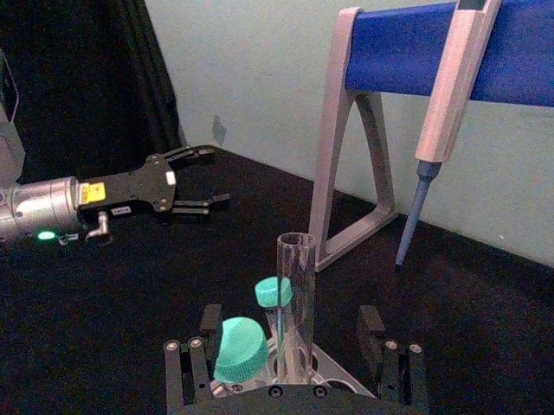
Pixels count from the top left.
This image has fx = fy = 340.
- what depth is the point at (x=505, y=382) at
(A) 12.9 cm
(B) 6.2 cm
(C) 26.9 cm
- (C)
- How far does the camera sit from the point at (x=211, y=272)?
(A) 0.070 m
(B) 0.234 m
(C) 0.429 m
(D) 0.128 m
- (C)
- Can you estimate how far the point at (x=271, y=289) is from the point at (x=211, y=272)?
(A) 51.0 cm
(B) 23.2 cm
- (B)
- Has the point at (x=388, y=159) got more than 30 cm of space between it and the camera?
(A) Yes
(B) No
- (A)
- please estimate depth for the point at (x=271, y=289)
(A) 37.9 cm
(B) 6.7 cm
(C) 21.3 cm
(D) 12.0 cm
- (C)
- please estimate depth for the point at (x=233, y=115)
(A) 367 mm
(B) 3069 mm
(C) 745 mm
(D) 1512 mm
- (C)
